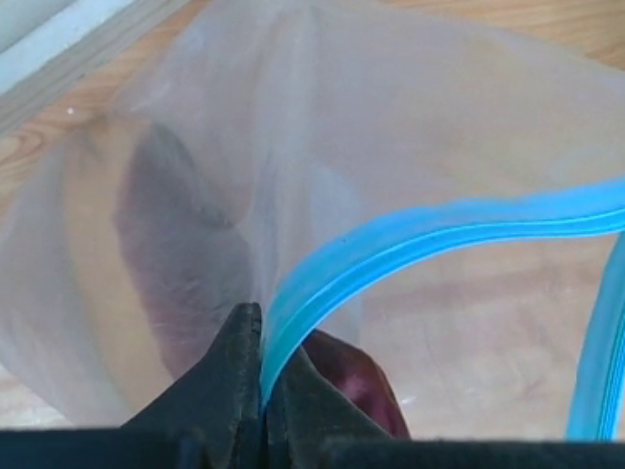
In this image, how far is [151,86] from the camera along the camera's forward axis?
0.35 meters

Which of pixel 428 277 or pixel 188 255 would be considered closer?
pixel 188 255

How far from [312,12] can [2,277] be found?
0.721 ft

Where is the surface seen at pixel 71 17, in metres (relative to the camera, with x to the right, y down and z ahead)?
(-0.109, -0.098, 0.289)

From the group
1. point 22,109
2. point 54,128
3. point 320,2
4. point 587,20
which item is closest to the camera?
point 22,109

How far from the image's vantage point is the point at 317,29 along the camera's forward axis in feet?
1.20

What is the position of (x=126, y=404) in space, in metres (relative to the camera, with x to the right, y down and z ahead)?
(-0.098, 0.090, 0.338)

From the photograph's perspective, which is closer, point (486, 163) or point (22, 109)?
point (22, 109)

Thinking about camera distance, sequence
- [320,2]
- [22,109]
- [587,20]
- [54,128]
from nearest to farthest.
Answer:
[22,109]
[54,128]
[320,2]
[587,20]

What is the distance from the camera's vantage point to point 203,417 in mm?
83

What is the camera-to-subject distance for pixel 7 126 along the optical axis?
1.059 feet

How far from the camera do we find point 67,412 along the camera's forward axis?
334mm

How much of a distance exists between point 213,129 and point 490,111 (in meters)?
0.16

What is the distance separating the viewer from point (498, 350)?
0.38 m

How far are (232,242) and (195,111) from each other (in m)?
0.07

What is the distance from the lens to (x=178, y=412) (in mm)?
85

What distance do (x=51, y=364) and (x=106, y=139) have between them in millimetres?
122

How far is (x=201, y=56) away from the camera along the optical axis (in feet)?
1.16

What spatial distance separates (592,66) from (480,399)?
0.21 meters

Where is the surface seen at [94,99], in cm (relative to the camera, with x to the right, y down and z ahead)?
(-11.6, -7.2, 34.1)

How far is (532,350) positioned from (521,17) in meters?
0.19

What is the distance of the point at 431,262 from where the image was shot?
1.235ft
